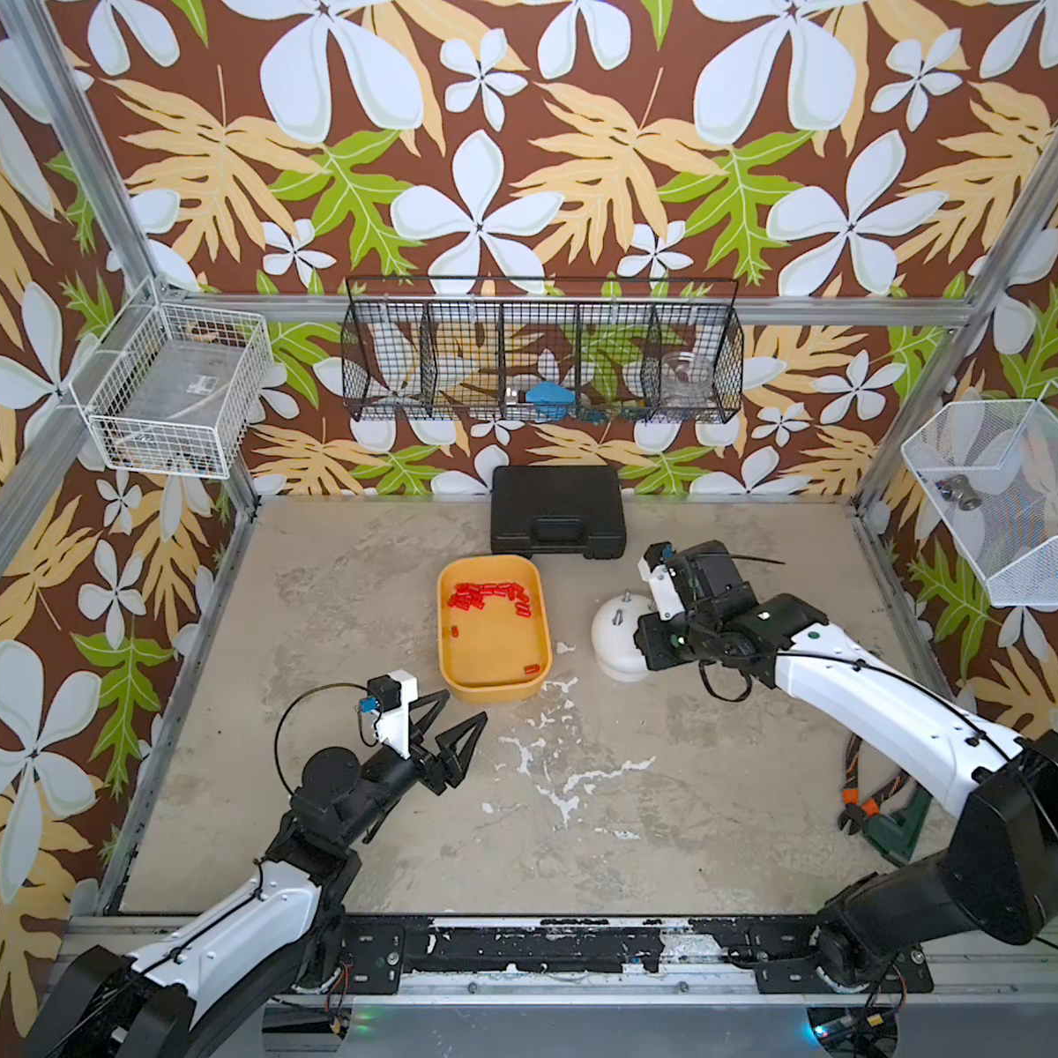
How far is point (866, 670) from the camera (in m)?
0.534
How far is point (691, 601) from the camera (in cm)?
67.4
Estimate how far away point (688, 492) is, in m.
1.266
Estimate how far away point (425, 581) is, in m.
1.113
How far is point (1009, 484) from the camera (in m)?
0.898
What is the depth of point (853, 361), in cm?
104.1
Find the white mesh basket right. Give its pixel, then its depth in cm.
(1046, 508), 82.9 cm
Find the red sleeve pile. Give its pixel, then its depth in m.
(471, 594), 1.081 m
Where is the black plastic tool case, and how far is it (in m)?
(536, 508), 1.162 m
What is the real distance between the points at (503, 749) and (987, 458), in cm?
82.4
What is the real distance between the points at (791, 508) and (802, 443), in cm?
12.9
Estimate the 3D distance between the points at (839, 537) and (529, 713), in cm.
68.1
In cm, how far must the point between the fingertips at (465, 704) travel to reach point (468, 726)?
5.4
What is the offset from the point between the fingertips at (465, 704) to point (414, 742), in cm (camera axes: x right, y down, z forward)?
-5.2, 2.9, -6.6
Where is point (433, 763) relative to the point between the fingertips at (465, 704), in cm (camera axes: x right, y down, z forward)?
-2.8, 4.5, -8.9
